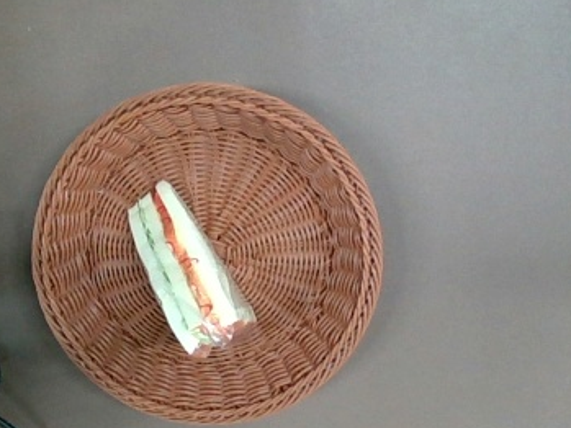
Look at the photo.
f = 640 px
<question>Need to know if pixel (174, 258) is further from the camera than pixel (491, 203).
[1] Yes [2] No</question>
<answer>[2]</answer>
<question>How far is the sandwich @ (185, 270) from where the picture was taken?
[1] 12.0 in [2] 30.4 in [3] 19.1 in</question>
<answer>[3]</answer>
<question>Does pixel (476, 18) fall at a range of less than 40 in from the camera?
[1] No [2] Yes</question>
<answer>[2]</answer>
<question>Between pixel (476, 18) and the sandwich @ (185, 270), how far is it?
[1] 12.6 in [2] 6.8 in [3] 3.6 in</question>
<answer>[1]</answer>
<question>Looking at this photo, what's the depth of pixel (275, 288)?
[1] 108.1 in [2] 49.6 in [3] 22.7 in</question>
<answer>[3]</answer>
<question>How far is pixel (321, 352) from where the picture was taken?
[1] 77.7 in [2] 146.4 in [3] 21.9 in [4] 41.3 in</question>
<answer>[3]</answer>
